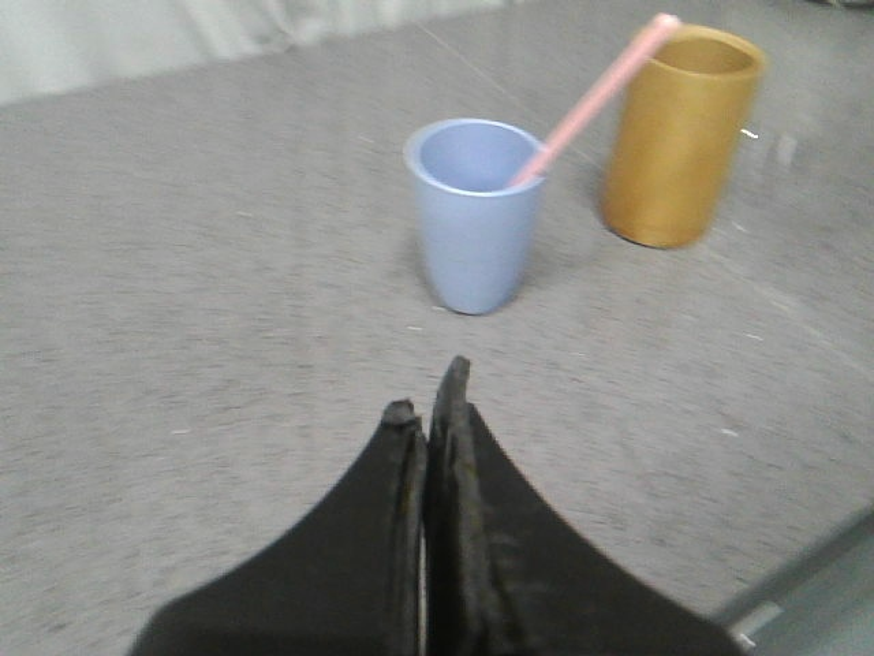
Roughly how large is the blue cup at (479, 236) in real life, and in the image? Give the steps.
Actual span ≈ 12.0 cm
Endpoints: (470, 119), (485, 311)
Span in the image = √((485 - 470)² + (311 - 119)²) = 193 px
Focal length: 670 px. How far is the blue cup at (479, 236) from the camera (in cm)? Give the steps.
Depth = focal length · actual span / span in the image = 670 · 12.0 / 193 = 41.7 cm
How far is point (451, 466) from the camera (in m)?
0.099
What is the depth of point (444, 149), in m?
0.414
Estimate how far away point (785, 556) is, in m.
0.328
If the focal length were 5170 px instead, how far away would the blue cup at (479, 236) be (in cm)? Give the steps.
Depth = focal length · actual span / span in the image = 5170 · 12.0 / 193 = 321.5 cm
